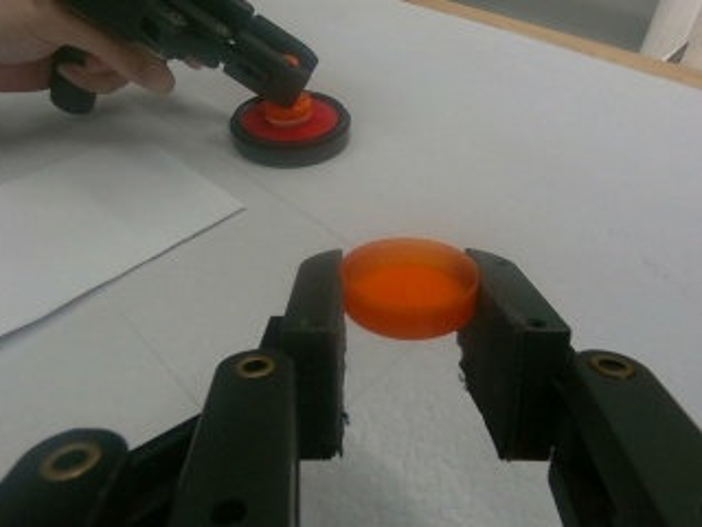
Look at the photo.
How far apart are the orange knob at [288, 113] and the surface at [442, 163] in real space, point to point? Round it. Around 9 centimetres.
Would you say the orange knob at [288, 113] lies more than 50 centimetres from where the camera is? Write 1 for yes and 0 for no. 0
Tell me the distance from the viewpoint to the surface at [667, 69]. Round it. It's 41 centimetres away.
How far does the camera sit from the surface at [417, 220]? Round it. Close to 23 centimetres.
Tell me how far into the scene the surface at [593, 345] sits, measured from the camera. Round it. I'd estimate 17 centimetres.
